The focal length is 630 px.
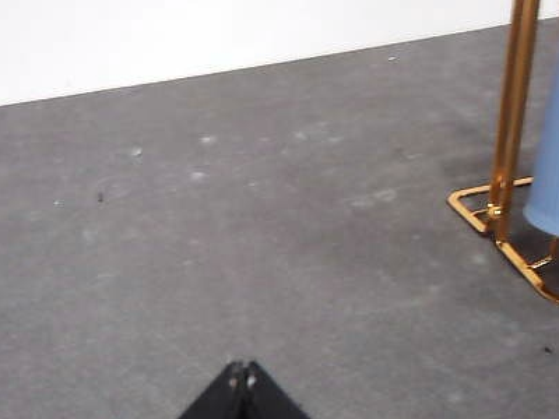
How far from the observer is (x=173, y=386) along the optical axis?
296mm

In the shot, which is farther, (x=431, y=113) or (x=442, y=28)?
(x=442, y=28)

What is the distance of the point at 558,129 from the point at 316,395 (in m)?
0.164

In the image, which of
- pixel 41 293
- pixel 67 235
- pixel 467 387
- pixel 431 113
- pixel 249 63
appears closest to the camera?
pixel 467 387

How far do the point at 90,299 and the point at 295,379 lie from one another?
13.9cm

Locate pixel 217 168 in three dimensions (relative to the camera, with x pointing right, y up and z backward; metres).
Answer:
(-0.049, 0.033, -0.504)

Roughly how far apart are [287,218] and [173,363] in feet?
0.486

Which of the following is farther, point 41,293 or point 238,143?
point 238,143

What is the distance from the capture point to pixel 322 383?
0.952 feet

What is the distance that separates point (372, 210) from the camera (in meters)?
0.426

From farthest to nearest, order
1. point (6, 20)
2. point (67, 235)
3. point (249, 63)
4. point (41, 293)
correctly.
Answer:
1. point (249, 63)
2. point (6, 20)
3. point (67, 235)
4. point (41, 293)

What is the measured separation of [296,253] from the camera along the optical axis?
0.387m

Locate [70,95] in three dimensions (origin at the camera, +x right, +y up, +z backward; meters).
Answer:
(-0.230, 0.126, -0.700)

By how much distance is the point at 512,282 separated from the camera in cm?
34.6

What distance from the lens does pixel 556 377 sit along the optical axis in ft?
0.933

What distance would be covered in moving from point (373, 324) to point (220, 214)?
0.155 metres

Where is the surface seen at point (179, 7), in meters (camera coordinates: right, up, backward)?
(-0.107, 0.216, -0.693)

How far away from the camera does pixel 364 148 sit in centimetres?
51.2

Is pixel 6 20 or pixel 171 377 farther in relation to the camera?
pixel 6 20

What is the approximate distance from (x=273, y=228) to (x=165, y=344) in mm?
123

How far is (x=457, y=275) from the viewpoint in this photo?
35.6 centimetres

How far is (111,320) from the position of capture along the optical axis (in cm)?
34.3

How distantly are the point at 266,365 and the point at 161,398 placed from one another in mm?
52
